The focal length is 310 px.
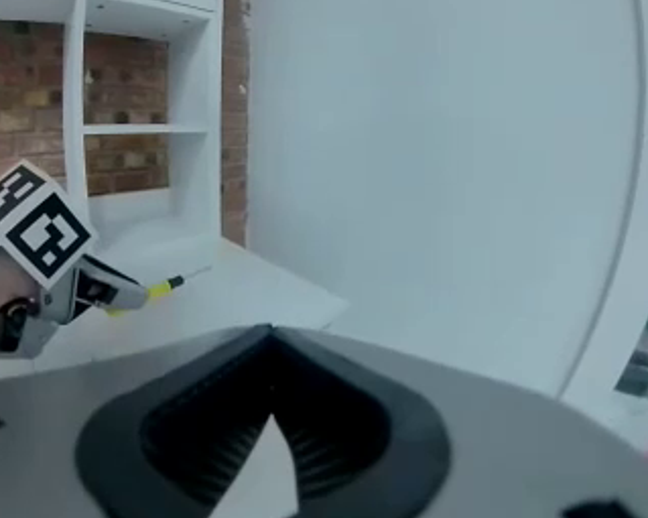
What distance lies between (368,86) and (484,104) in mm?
263

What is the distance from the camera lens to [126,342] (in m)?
0.34

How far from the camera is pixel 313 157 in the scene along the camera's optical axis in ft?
2.60

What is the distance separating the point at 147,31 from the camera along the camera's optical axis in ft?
1.64

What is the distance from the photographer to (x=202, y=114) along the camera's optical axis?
57.2 cm

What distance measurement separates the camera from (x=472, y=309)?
0.65 m

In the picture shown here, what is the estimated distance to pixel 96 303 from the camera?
0.26 meters

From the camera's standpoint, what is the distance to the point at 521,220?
537 mm

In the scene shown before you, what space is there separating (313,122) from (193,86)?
32.8 cm

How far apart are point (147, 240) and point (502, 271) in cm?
72.8

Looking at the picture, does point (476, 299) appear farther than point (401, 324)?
No

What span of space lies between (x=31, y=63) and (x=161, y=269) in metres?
0.59

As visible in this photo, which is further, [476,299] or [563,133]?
[476,299]

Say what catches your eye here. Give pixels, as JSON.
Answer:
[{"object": "screwdriver", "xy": [157, 289]}]

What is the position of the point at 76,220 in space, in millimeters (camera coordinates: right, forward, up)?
(-197, 200, 21)

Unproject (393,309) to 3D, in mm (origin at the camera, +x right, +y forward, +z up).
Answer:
(171, 781, -129)

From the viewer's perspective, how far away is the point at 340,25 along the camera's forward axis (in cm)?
60.9
